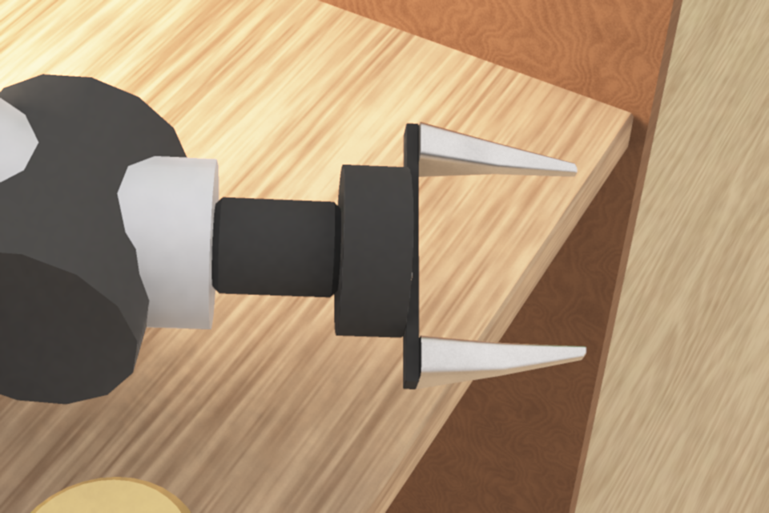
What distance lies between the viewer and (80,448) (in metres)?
0.649

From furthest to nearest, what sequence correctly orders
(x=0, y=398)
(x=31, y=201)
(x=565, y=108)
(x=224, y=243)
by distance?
(x=565, y=108), (x=0, y=398), (x=224, y=243), (x=31, y=201)

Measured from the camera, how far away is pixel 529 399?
3.509ft

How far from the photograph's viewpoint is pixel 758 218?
1696 millimetres

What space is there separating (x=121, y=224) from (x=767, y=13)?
5.346 ft

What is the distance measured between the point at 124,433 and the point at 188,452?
0.113 ft

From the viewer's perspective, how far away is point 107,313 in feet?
1.756

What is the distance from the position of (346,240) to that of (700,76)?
1.429m

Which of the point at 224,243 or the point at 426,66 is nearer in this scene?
the point at 224,243

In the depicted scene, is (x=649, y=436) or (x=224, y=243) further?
(x=649, y=436)

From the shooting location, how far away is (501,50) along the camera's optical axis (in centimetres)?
84.2

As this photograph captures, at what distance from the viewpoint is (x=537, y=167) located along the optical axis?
0.616 meters

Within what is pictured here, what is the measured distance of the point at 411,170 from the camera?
0.607 metres

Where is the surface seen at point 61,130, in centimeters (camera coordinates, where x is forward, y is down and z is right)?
(56.2, -5.3, -13.7)

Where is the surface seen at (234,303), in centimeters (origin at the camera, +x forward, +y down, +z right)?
(71.3, 2.5, -8.1)

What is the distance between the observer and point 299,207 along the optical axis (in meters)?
0.583

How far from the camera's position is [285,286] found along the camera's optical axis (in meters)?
0.581

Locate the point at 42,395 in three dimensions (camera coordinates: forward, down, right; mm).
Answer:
(582, 61, -150)

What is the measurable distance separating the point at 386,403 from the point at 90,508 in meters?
0.204

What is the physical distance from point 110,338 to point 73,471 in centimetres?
12.2

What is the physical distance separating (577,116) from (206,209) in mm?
332

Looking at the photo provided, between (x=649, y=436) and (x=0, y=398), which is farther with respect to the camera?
(x=649, y=436)

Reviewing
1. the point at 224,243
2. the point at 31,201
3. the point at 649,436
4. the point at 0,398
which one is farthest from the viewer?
the point at 649,436
